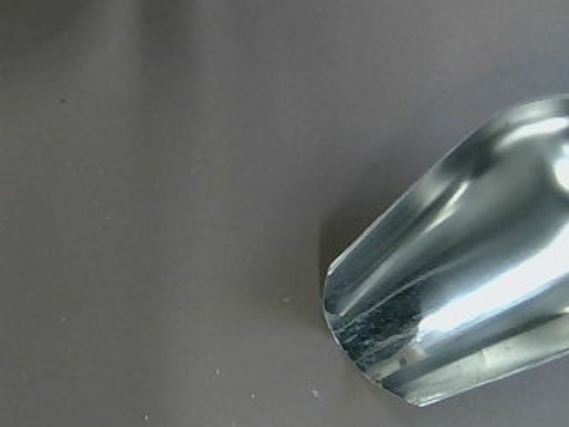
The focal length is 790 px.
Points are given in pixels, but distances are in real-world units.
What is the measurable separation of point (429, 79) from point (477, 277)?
9.0cm

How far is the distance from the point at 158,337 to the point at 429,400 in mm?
120

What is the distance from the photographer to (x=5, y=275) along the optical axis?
0.34 m

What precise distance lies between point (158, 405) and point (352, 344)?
90mm

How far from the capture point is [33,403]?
33.9 cm

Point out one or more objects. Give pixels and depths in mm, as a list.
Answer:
- shiny metal scoop (513,246): 328 mm

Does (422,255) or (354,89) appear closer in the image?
(422,255)

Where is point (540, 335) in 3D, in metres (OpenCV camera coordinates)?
(0.105, 0.050, 0.331)

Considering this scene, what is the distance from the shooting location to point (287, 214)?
350 millimetres

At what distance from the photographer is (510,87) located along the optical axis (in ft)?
1.18

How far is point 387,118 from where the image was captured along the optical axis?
35.4 cm

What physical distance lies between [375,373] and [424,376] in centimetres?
2.1

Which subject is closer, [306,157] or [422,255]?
[422,255]

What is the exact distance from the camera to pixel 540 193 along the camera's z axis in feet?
1.07

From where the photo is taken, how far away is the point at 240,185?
1.145 ft

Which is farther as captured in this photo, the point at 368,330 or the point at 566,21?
the point at 566,21

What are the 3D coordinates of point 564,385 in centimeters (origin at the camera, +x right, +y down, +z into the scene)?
(12.2, 7.5, 35.3)

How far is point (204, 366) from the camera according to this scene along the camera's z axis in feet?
1.13
